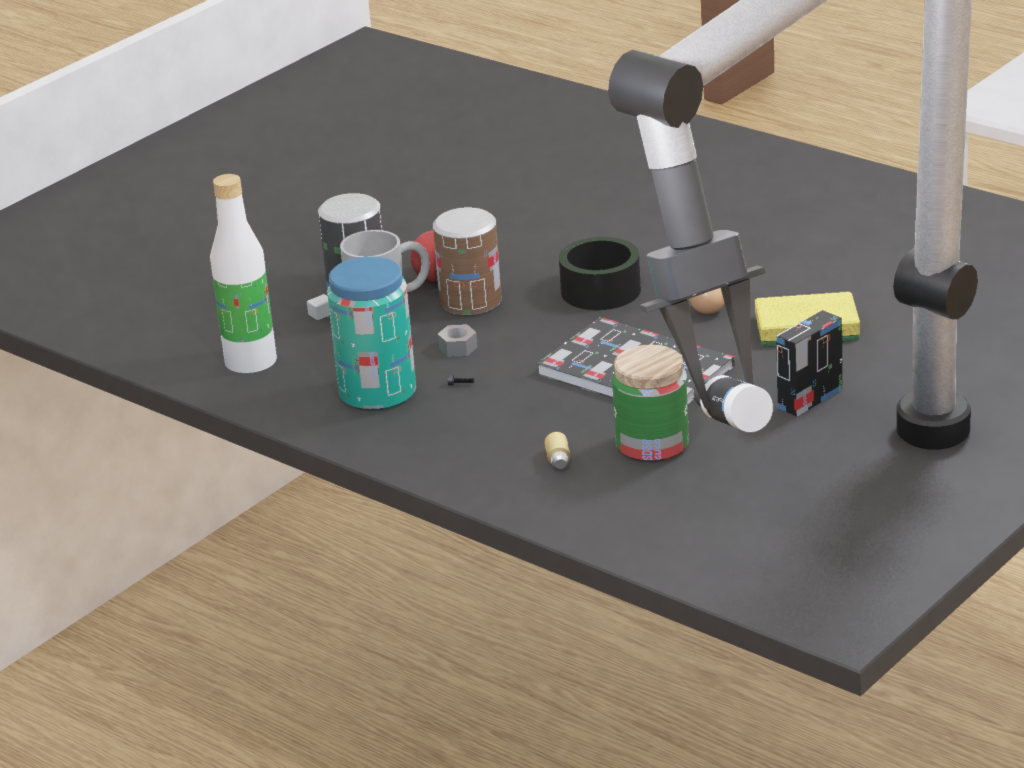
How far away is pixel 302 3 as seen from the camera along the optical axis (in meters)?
3.801

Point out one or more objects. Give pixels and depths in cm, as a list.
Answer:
- nut [457, 340]: 303.4 cm
- can [467, 261]: 308.4 cm

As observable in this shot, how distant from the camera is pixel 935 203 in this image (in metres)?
2.676

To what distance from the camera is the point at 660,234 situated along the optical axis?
3274 mm

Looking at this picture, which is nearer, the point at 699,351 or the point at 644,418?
the point at 644,418

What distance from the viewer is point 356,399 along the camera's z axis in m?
2.942

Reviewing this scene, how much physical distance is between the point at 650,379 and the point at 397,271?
32.5 cm

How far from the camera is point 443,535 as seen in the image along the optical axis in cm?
392.0

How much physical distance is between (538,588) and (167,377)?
0.907m

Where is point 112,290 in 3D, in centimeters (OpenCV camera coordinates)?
(-48.9, -11.4, 324.2)

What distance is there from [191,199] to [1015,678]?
1260mm

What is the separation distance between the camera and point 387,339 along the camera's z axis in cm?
290.3

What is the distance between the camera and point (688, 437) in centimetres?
283.4

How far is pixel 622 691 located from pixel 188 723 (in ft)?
1.919

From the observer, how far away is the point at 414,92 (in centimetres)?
369.9

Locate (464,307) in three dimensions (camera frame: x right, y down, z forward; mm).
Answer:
(-56, -90, 3115)

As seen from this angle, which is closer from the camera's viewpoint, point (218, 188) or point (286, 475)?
point (218, 188)

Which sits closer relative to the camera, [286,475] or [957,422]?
[957,422]
